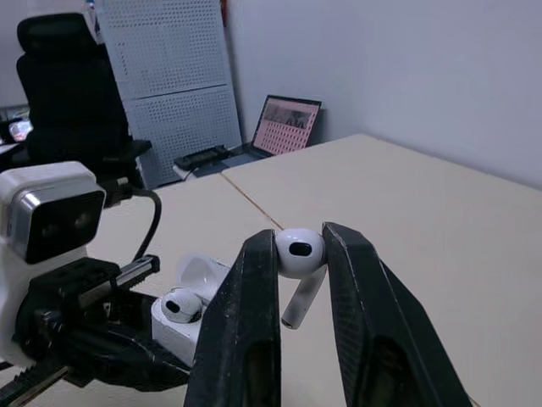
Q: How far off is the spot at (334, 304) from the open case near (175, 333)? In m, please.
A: 0.096
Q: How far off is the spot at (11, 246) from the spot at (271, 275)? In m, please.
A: 0.152
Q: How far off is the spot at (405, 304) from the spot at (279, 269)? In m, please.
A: 0.039
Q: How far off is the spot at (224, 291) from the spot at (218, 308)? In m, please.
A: 0.005
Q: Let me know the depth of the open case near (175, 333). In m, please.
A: 0.150
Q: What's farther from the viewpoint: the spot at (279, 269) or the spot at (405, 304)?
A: spot at (279, 269)
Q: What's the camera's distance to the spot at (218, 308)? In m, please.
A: 0.068
